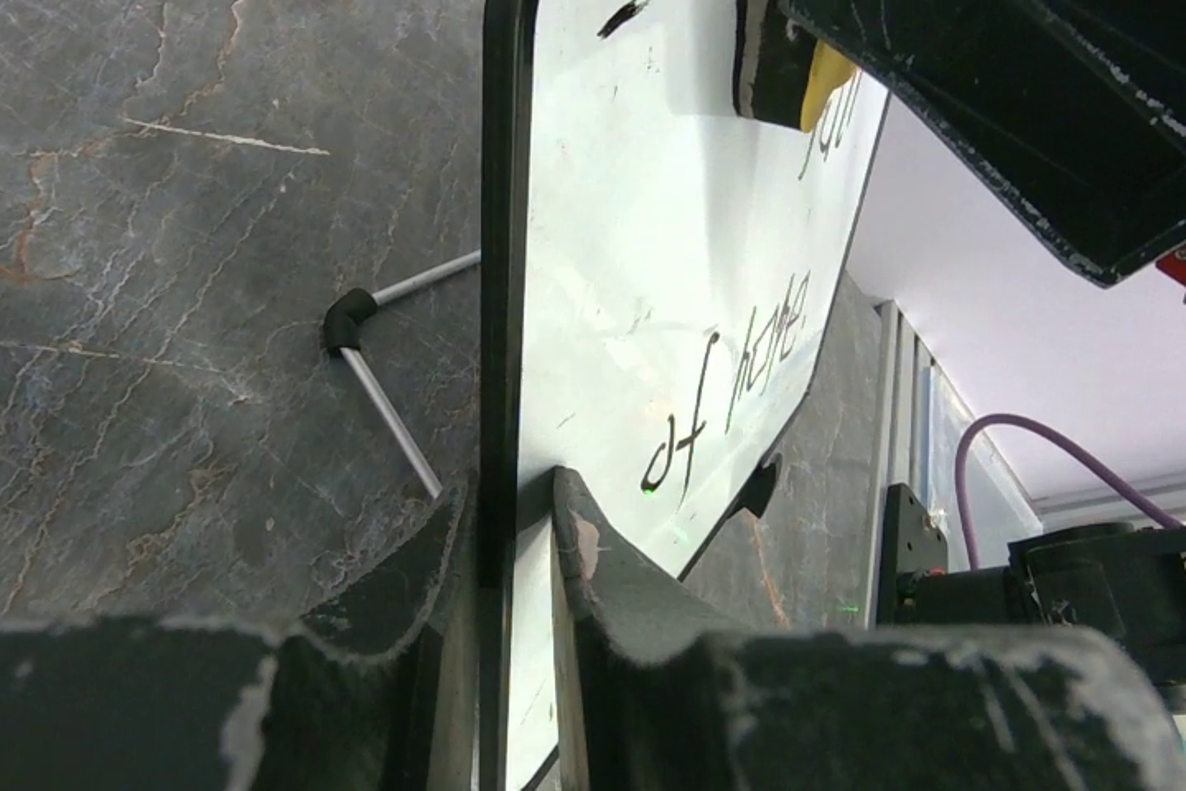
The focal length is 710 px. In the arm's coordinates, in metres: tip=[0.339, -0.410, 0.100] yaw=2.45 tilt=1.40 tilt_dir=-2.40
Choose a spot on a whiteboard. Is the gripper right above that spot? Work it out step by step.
Whiteboard: pixel (691, 201)
Going straight down, the gripper lands at: (515, 486)
Gap right in the picture: about 0.021 m
Gap up in the picture: about 0.061 m
Picture right, in the arm's axes = (cos(yaw), sin(yaw)) = (cos(2.45), sin(2.45)) = (-0.770, 0.638)
Picture up, in the arm's axes = (-sin(yaw), cos(yaw)) = (-0.638, -0.770)
Move = gap right * picture right + gap up * picture up = 0.021 * (-0.770, 0.638) + 0.061 * (-0.638, -0.770) = (-0.055, -0.034) m
New position = tip + move = (0.339, -0.410) + (-0.055, -0.034) = (0.284, -0.444) m
Distance to move = sqrt((-0.055)^2 + (-0.034)^2) = 0.065 m
Lined up (within 0.02 m)? 0.065 >= 0.02, so no
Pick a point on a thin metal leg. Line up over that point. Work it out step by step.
Thin metal leg: pixel (351, 355)
Going straight down, the gripper lands at: (515, 486)
Gap right in the picture: about -0.006 m
Gap up in the picture: about 0.069 m
Picture right, in the arm's axes = (cos(yaw), sin(yaw)) = (cos(2.45), sin(2.45)) = (-0.770, 0.638)
Picture up, in the arm's axes = (-sin(yaw), cos(yaw)) = (-0.638, -0.770)
Move = gap right * picture right + gap up * picture up = -0.006 * (-0.770, 0.638) + 0.069 * (-0.638, -0.770) = (-0.039, -0.057) m
New position = tip + move = (0.339, -0.410) + (-0.039, -0.057) = (0.300, -0.467) m
Distance to move = sqrt((-0.039)^2 + (-0.057)^2) = 0.069 m
Already lined up (within 0.02 m)? 0.069 >= 0.02, so no
